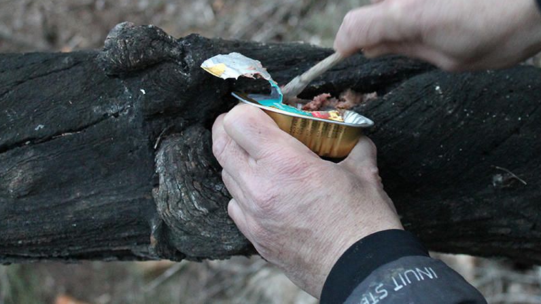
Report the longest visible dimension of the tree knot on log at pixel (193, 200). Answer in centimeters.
7.0 cm

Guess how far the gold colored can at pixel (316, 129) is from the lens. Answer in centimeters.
46.6 cm

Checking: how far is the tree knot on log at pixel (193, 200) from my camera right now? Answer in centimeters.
49.4 cm

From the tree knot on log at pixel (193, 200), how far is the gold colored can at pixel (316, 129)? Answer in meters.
0.083 m

